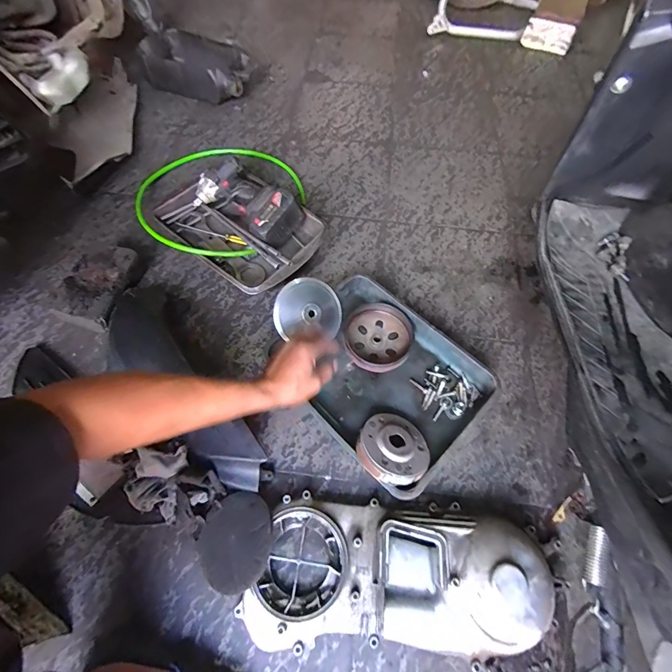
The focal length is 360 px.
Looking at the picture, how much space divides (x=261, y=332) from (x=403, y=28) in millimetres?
1359

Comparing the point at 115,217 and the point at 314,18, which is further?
the point at 314,18

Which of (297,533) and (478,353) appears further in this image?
(478,353)

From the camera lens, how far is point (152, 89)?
1.11 meters

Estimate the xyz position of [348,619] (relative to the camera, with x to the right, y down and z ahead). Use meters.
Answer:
(0.017, 0.387, 0.487)

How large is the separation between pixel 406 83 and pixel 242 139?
0.57m

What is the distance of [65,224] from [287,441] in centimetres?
70.8

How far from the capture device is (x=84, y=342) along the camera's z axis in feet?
2.27

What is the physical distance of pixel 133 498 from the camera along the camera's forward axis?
0.53 m

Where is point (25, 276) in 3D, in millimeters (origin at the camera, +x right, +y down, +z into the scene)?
(-669, -128, 769)

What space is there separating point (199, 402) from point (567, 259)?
0.51 metres

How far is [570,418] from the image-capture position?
394 millimetres

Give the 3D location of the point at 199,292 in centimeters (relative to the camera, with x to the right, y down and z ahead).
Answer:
(-29.2, -9.3, 76.6)

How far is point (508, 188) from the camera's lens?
922 mm

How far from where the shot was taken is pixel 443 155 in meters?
0.98

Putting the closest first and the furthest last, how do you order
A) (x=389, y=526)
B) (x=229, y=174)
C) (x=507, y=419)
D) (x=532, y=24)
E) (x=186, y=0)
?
(x=389, y=526) → (x=507, y=419) → (x=229, y=174) → (x=532, y=24) → (x=186, y=0)

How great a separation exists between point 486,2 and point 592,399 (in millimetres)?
1608

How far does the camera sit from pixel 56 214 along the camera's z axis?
0.78 meters

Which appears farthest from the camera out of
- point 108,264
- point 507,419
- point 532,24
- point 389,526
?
point 532,24

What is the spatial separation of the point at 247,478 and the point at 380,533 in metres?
0.21

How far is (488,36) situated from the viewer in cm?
128.3

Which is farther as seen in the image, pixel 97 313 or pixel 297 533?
pixel 97 313

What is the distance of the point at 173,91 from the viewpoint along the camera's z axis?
1.12 meters
